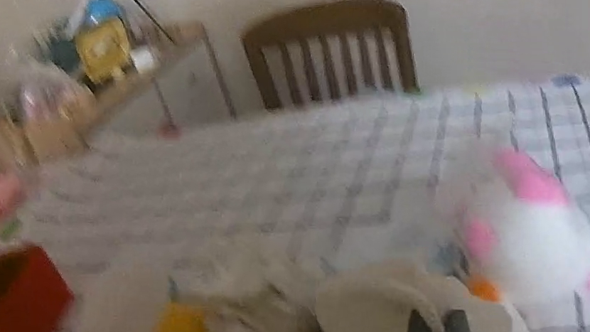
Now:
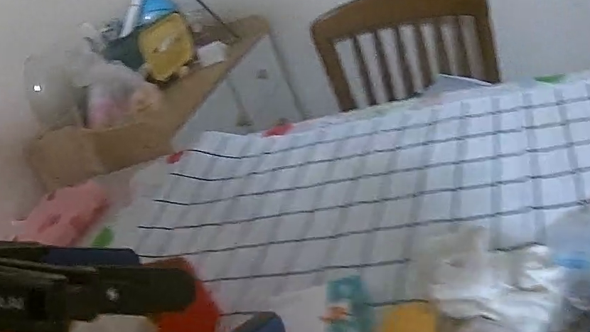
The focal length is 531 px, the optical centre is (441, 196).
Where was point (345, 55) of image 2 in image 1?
[274, 63]
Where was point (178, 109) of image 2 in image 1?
[103, 109]
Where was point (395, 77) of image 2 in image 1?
[321, 86]
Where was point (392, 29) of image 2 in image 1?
[318, 40]
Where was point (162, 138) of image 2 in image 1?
[80, 137]
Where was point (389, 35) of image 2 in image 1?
[315, 46]
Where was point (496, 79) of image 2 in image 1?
[414, 93]
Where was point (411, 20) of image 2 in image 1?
[335, 32]
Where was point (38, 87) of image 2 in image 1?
out of view
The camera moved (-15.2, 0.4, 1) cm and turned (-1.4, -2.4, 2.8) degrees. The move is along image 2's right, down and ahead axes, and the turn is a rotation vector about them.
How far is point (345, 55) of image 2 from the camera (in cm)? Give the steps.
Match in image 1: (274, 63)
Lens distortion: too large to triangulate
Estimated depth ~ 133.1 cm
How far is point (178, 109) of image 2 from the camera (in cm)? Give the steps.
Match in image 1: (103, 109)
Lens distortion: too large to triangulate
Estimated depth ~ 90.5 cm
